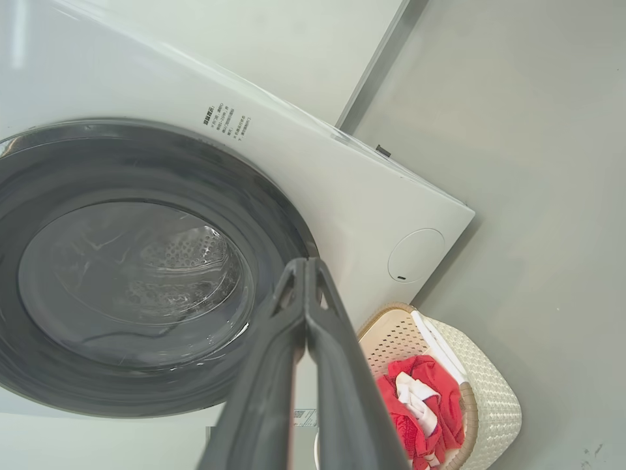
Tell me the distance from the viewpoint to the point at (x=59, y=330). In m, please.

0.459 metres

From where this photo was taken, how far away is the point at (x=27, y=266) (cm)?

39.8 centimetres

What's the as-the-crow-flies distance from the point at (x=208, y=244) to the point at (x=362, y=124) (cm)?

86.3 centimetres

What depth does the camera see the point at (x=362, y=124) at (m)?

1.173 metres

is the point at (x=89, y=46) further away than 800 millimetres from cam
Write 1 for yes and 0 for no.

0

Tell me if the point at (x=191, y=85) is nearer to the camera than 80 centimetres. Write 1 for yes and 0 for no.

1

